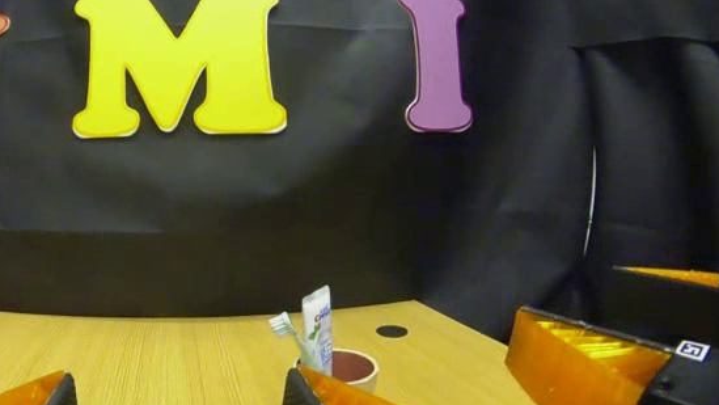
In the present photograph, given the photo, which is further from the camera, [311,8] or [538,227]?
[538,227]

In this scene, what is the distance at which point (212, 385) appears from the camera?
40.1cm

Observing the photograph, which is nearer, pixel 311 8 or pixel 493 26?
pixel 311 8

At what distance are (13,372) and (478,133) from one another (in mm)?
816

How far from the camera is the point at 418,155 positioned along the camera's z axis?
0.696m

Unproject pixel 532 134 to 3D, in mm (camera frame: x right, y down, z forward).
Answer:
(365, -147, 794)

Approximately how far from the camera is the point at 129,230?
20.31 inches

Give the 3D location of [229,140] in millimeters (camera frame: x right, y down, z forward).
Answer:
(-180, -100, 567)

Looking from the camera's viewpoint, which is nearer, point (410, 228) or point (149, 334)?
point (149, 334)

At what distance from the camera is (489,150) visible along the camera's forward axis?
0.755 metres

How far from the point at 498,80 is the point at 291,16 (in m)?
0.410

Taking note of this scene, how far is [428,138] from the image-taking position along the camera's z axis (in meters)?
0.701

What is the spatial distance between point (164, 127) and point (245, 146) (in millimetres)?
120

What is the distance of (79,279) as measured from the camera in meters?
0.492

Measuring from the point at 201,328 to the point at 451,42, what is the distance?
68.4 centimetres

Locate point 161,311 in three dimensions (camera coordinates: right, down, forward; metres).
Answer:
(-0.283, 0.188, 0.551)

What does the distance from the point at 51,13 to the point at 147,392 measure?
2.054 feet

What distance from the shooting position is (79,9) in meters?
0.462

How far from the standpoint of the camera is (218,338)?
1.718 ft

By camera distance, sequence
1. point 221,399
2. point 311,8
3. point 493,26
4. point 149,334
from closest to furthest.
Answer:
point 221,399, point 149,334, point 311,8, point 493,26

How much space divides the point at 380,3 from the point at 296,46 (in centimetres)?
19.0

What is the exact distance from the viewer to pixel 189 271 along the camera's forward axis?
56.0cm

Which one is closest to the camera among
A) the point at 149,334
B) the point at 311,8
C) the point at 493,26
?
the point at 149,334
